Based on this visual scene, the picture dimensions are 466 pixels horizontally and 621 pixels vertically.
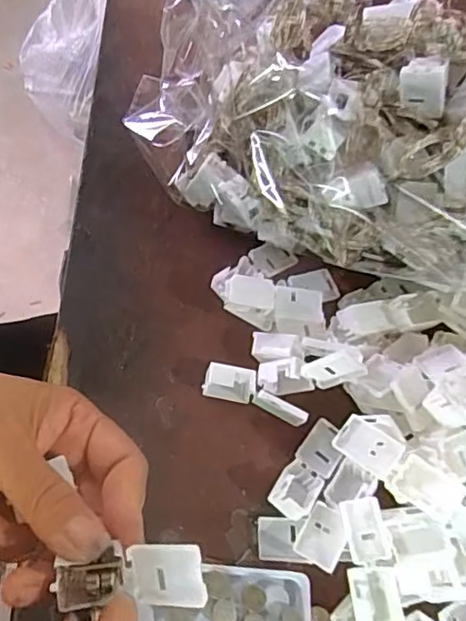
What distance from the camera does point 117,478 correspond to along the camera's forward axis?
23.1cm

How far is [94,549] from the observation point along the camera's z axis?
19.8 centimetres

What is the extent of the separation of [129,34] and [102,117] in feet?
0.242

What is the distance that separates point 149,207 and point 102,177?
0.126ft

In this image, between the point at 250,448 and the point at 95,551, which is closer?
the point at 95,551

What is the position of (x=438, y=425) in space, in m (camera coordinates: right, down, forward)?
(0.091, 0.052, 0.299)

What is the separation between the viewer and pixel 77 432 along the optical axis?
0.241m

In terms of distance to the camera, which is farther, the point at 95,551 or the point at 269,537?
the point at 269,537

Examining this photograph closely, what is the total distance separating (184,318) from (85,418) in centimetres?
10.2

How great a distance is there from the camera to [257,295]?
314mm

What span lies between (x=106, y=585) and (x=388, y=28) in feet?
0.935

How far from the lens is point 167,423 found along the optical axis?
307mm

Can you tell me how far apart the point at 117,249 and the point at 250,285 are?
0.084 metres

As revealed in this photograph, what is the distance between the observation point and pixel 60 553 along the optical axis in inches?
7.88

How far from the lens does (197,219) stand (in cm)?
34.9

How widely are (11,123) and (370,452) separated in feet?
3.657

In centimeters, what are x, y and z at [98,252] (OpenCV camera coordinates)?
(-8.5, -3.7, 33.1)

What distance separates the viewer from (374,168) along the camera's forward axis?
283 mm

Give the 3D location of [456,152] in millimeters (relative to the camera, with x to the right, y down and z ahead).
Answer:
(92, -71, 268)

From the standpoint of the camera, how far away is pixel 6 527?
21.9 cm
